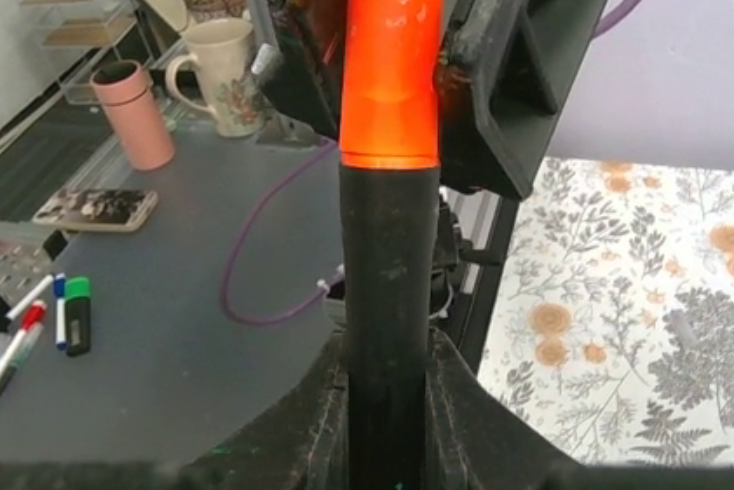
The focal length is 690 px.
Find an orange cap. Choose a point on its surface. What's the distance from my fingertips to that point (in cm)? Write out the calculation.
Where the fingertips would meet: pixel (391, 343), depth ≈ 14.9 cm
Orange cap: pixel (394, 56), depth ≈ 10.0 cm
Forward = object depth − fingertip depth = 10.0 − 14.9 = -4.9 cm
Right of the fingertips ≈ 0.1 cm
Down from the fingertips ≈ -4.8 cm
Straight-line distance = √(forward² + right² + down²) = √((-4.9)² + 0.1² + (-4.8)²) = 6.9 cm
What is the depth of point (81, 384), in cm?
67.4
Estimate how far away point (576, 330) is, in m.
0.645
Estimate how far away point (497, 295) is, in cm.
68.8
